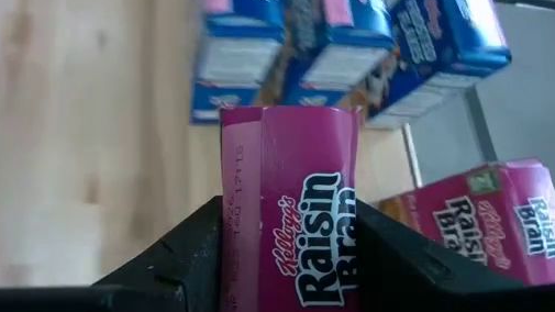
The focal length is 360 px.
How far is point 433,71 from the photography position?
236 mm

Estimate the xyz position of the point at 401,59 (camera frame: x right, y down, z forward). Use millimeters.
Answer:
(90, -70, 265)

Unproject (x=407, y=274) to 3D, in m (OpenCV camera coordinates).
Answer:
(0.024, 0.022, 0.069)

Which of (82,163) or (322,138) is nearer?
(322,138)

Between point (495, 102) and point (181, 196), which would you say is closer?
point (181, 196)

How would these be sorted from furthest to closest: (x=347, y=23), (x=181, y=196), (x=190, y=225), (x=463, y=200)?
(x=181, y=196)
(x=463, y=200)
(x=347, y=23)
(x=190, y=225)

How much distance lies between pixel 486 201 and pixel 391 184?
0.385 feet

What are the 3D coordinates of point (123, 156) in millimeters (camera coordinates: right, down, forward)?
(-131, 1, 297)

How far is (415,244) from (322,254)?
20 mm

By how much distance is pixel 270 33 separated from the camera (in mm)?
179

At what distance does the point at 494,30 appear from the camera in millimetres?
225

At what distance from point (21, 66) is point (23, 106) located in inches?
1.48

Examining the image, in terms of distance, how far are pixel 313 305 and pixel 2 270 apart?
27.1 cm

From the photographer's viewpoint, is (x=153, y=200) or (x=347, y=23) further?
(x=153, y=200)

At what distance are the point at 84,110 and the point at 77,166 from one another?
50 mm

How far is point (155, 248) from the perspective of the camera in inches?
2.75

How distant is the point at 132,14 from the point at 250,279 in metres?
0.34

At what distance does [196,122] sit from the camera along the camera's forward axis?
0.27 meters

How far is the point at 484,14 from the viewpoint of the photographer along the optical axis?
22.6 centimetres

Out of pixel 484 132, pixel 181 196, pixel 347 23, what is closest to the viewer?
pixel 347 23

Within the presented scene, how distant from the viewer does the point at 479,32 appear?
221mm

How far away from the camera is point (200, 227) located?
0.264 ft

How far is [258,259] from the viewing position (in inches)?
3.22
